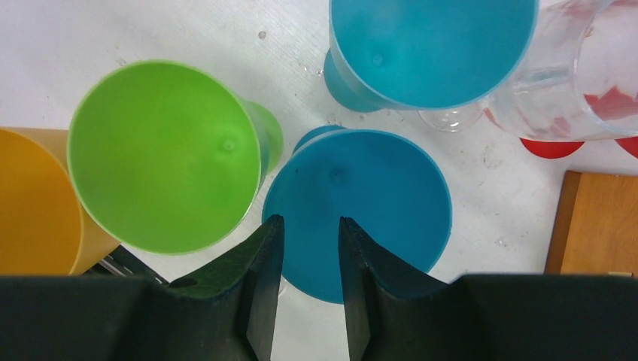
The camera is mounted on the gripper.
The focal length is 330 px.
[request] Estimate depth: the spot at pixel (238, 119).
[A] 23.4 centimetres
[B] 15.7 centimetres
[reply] A
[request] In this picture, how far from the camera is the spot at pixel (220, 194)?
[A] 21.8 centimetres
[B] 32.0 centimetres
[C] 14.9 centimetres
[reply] A
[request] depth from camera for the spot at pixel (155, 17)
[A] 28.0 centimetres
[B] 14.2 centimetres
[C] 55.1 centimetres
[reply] A
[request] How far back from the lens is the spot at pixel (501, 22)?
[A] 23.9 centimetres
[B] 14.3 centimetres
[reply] B
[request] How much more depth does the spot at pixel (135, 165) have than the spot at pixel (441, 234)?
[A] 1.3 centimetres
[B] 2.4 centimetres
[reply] B
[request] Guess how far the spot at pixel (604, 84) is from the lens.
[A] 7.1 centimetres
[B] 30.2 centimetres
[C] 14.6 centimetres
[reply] C
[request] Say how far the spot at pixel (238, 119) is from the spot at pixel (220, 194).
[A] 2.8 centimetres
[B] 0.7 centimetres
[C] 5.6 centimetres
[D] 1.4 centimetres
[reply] C
